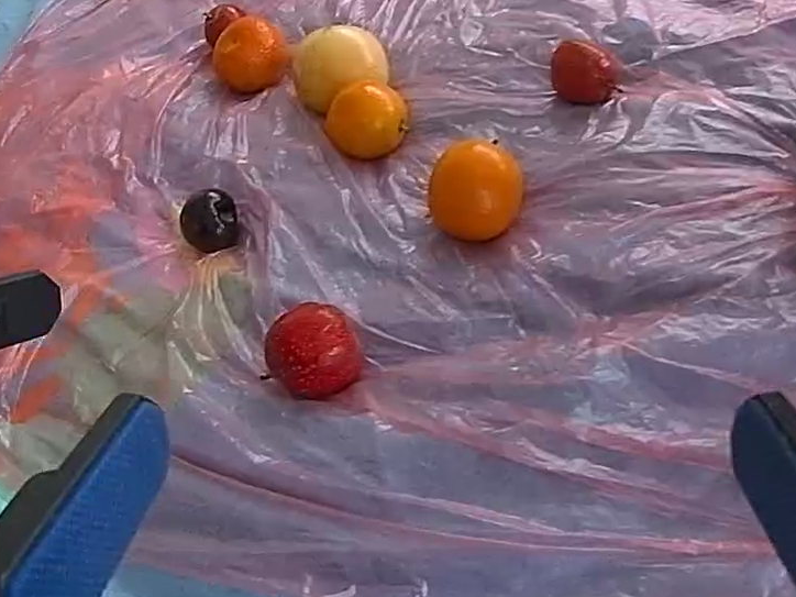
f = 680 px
What's the camera's distance to the orange located at (478,180)? (in centimeters) Format: JSON

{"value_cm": 27}

how wide is the orange located at (478,180), more than 2 cm? Format: JSON

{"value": true}

Does the red apple located at (313,354) measure wider than 1 cm across? Format: JSON

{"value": true}

Work out how far the red apple located at (313,354) is from the camera's viewpoint. (in centimeters) Format: JSON

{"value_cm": 23}

